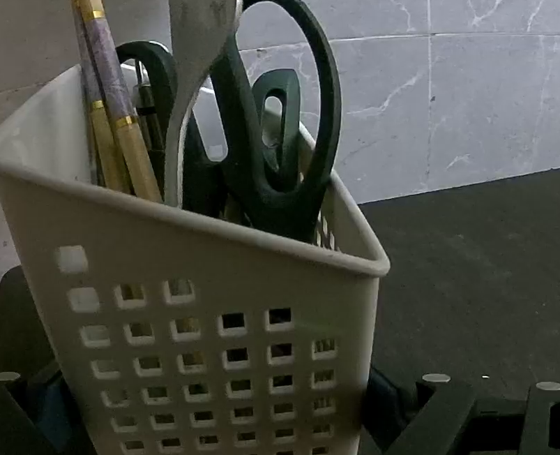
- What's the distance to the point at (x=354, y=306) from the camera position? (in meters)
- approximately 0.103 m
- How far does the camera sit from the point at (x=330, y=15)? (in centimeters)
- approximately 37.3 cm
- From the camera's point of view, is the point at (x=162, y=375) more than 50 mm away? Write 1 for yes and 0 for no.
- 1
